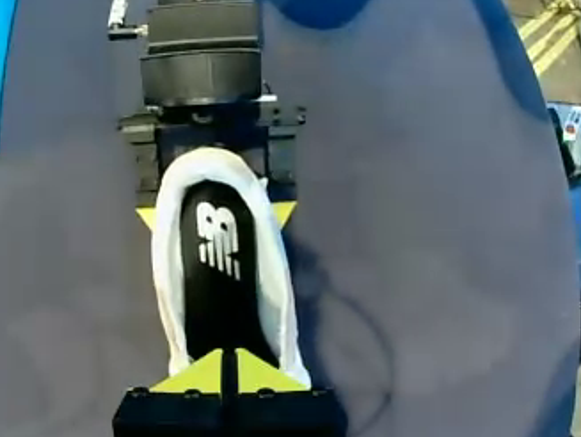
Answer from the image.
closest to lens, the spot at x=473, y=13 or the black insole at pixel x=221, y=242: black insole at pixel x=221, y=242
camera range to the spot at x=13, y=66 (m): 0.316
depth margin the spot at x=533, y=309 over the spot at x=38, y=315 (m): 0.056
